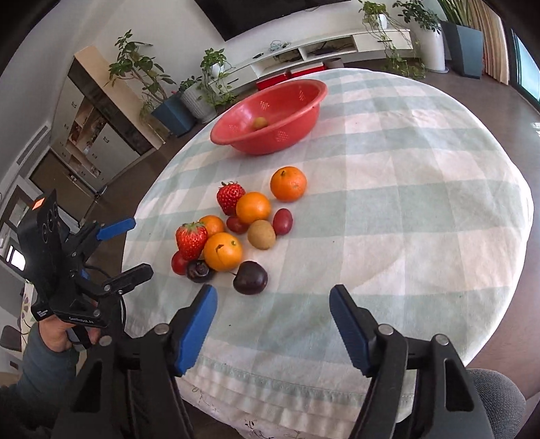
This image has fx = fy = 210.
The range from the camera to the dark cherry at pixel (251,277) is 0.171 m.
In camera coordinates, pixel (328,328) has a depth of 0.134 m.
Straight-line distance, pixel (121,348) to the dark cherry at pixel (251,277): 0.122 m.
From the lens, pixel (195,187) is about 0.351 m away.
The camera is separated from pixel (121,348) by 0.057 m.
The z-distance from the camera to pixel (235,144) is 0.276 m.
distance from pixel (328,328) to pixel (195,187) is roughly 0.310 m
